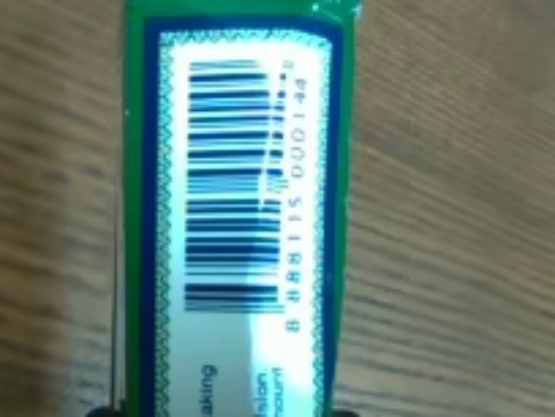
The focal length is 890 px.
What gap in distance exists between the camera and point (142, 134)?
76mm

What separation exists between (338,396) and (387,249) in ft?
0.10

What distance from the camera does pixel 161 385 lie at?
8.0 centimetres

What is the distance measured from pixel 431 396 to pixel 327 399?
0.10 meters

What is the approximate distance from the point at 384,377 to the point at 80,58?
8.3 cm

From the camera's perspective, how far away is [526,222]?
20.5cm

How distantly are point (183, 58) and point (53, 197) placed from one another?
6.1 cm

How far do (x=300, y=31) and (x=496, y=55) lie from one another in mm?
139

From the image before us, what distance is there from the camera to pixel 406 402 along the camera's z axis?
0.571ft

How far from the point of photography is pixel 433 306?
0.18 meters

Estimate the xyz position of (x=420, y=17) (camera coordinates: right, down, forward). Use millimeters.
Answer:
(30, -41, 188)

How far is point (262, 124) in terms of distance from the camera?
77mm

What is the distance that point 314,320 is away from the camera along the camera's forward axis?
0.08 meters

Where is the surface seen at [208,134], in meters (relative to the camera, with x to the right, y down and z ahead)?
(-0.006, -0.006, 0.076)

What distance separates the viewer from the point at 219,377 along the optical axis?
81 mm

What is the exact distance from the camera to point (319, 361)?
0.08 m

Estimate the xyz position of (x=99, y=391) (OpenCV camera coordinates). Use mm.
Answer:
(-27, 27, 132)
